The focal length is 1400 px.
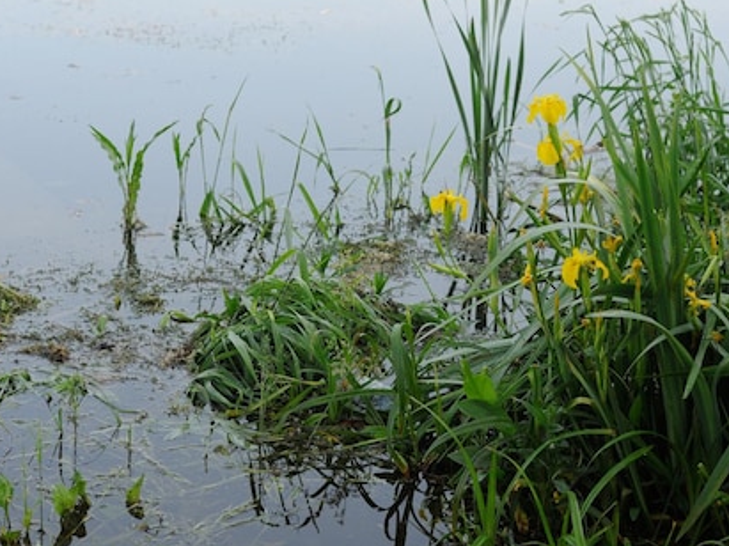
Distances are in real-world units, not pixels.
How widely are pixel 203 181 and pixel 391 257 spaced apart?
93 cm

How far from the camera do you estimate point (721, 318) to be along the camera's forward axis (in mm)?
2399

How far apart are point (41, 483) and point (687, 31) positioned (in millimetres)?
2377

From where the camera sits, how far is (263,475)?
3031mm

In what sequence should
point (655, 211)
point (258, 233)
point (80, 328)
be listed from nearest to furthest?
point (655, 211) → point (80, 328) → point (258, 233)

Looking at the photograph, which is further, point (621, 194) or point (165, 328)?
point (165, 328)

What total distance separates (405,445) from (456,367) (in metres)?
0.20

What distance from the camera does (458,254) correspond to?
4321 millimetres

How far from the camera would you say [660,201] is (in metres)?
2.53

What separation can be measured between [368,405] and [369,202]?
5.45 feet

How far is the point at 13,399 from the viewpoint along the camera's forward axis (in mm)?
3340

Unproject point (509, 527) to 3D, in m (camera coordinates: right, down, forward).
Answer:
(0.29, 0.50, 2.75)

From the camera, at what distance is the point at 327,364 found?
3.18 meters

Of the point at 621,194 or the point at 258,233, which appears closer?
the point at 621,194

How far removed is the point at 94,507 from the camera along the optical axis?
9.43 ft

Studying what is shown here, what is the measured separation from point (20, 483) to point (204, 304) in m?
1.09

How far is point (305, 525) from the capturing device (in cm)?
288

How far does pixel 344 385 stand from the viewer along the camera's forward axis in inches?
127

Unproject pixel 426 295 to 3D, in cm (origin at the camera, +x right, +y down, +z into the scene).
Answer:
(18, 6, 406)

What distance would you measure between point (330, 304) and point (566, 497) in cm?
103

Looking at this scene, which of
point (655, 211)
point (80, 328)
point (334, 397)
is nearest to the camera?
point (655, 211)

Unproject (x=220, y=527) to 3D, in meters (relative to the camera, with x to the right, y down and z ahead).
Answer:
(-0.29, 0.51, 2.84)

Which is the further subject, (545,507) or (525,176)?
(525,176)
